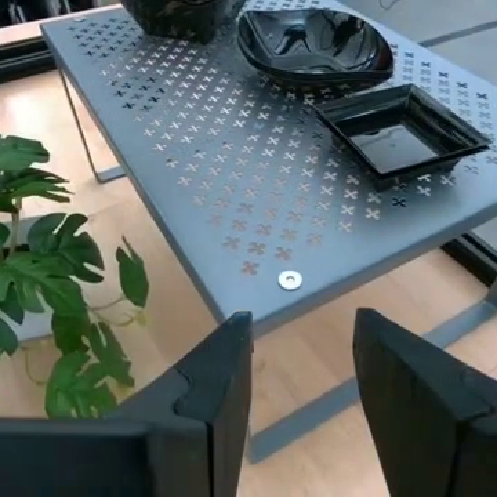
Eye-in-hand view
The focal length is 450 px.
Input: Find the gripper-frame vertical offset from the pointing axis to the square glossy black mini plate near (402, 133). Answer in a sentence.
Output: For the arm to point straight at the square glossy black mini plate near (402, 133), its up/down shift in the tool frame is 1.3 in up.
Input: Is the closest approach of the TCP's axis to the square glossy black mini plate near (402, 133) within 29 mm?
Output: no
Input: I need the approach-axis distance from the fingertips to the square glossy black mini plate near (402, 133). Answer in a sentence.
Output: To be level with the square glossy black mini plate near (402, 133), the gripper must still advance 5.4 in.
